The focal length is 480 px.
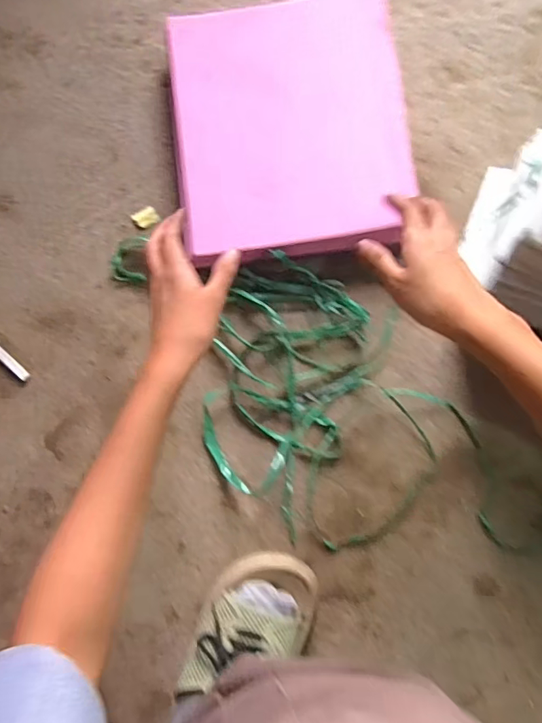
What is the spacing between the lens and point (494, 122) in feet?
1.957

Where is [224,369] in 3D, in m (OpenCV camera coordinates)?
(-0.054, 0.009, 0.552)

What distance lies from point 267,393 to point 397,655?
0.306m

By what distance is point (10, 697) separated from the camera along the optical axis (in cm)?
23.5

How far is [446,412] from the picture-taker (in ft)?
1.810

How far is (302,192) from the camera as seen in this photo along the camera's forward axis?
534 millimetres

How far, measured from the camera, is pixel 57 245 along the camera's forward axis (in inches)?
22.74

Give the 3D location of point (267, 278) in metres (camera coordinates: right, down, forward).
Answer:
(-0.006, -0.093, 0.547)

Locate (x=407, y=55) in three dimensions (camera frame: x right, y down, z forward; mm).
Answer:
(166, -375, 621)

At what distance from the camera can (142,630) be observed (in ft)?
1.655

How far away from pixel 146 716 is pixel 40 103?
72.9 cm

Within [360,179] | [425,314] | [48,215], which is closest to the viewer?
[425,314]

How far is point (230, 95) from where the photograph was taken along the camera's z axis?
54.2 centimetres

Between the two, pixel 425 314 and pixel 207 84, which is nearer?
pixel 425 314

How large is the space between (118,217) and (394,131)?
1.072ft

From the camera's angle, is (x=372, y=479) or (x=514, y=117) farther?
(x=514, y=117)

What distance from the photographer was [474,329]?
1.084 ft

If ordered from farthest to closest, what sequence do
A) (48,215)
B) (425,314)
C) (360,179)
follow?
(48,215)
(360,179)
(425,314)

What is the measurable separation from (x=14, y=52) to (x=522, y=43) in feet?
2.087

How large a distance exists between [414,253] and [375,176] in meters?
0.197

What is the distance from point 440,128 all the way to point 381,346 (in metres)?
0.273

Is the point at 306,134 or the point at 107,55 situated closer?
the point at 306,134

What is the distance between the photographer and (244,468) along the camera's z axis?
53.4 centimetres
